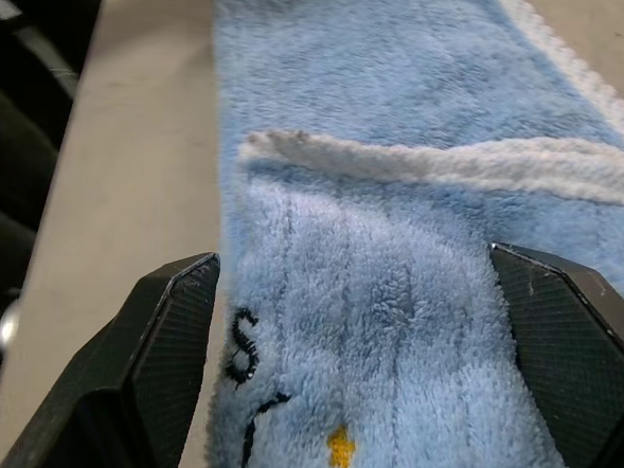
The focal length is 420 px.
estimated depth of pixel (x=594, y=114) - 11.4 centimetres.
nearest to cam (pixel (x=248, y=10)|pixel (x=325, y=233)) - Pixel (x=325, y=233).
the towel seen at (x=408, y=303) depth from viewpoint - 9.1 centimetres.
range the towel seen at (x=408, y=303) to pixel (x=608, y=452) - 4.2 centimetres.
pixel (x=248, y=10) to pixel (x=325, y=233) dist - 12.8 centimetres.
pixel (x=458, y=365) range from camera - 8.6 centimetres.
